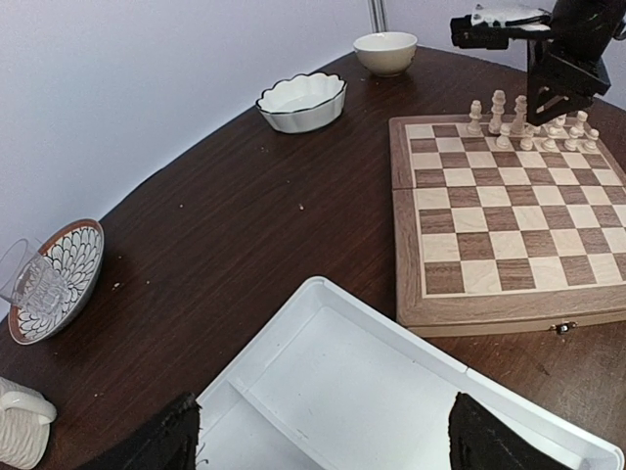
| the surface at (271, 82) z-depth | 60.3 centimetres |
| distance from camera to the surface at (358, 420) | 21.3 centimetres |
| the surface at (198, 142) observed depth | 55.6 centimetres |
| camera depth of the surface at (177, 221) | 40.2 centimetres |
| distance from camera to the surface at (498, 393) | 16.9 centimetres |
| real distance the surface at (198, 142) to the surface at (119, 270) | 29.1 centimetres |
| the surface at (588, 134) range from camera | 31.5 centimetres |
| the surface at (119, 270) depth value | 37.1 centimetres |
